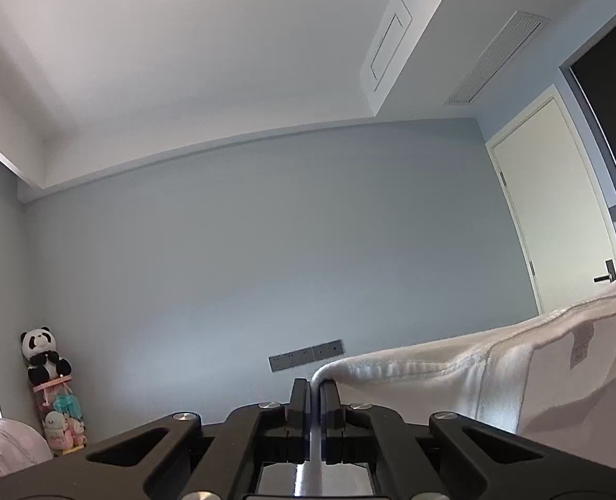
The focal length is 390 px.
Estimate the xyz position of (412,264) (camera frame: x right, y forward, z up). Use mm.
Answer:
(640, 2373, -83)

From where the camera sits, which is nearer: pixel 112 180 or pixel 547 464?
pixel 547 464

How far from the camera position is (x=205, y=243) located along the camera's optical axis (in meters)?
2.23

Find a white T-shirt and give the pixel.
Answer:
(587, 386)

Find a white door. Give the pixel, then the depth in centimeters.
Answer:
[561,229], 221.1 centimeters

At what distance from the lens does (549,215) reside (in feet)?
7.55

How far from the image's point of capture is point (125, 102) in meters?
2.13

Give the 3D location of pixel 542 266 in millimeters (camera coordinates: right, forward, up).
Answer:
(1648, 2436, -74)

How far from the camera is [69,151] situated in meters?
2.17

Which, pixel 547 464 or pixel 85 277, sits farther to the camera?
pixel 85 277

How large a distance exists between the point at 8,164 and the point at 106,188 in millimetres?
673

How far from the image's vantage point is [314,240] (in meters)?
2.33

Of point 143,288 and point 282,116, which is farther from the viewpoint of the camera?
point 282,116

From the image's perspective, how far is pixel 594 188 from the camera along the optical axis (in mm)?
1879

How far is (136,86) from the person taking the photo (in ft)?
6.69

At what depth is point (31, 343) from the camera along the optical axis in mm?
1736

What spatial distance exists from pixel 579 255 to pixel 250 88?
2348 mm

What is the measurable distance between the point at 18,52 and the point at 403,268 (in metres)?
2.52

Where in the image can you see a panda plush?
(43,354)

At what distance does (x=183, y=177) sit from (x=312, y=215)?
821 mm
